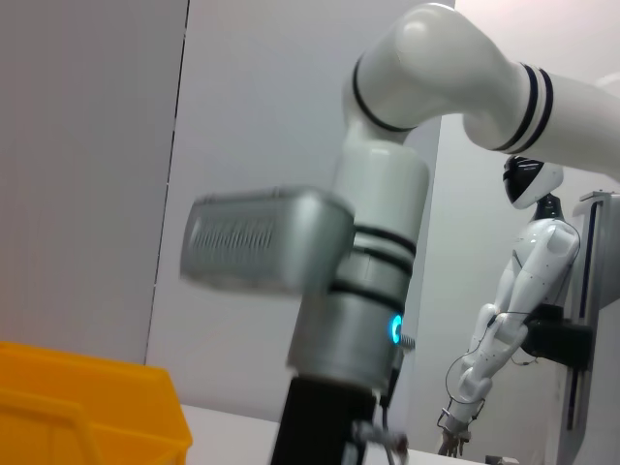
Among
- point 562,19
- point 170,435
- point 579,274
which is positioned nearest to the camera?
point 170,435

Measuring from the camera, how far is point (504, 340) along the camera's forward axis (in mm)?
1796

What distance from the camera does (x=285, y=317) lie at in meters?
0.86

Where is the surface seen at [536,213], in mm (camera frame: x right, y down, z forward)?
(790, -74, 2022)

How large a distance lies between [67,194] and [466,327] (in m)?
1.94

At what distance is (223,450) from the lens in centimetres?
70.1

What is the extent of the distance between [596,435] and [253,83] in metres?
1.56

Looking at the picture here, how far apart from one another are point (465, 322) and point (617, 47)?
1.18 meters

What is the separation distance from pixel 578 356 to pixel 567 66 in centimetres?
108.8

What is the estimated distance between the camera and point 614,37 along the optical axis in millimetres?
2220

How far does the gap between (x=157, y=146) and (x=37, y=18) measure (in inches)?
11.34

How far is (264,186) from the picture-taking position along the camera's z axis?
884 mm

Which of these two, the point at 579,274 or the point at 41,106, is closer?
the point at 41,106

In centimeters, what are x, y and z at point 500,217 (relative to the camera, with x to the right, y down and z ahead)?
(76.8, -7.0, 231.8)

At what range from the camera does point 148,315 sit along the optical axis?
0.90 meters

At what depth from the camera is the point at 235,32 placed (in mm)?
892

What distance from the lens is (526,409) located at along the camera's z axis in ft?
7.49

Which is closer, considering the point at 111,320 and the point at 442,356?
the point at 111,320

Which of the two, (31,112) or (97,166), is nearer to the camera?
(31,112)

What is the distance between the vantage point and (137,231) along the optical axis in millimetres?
838

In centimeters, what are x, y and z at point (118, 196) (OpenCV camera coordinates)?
(-24.4, -5.2, 78.1)

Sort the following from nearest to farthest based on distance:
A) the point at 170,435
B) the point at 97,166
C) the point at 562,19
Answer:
the point at 170,435, the point at 97,166, the point at 562,19

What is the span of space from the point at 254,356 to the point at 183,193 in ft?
0.88
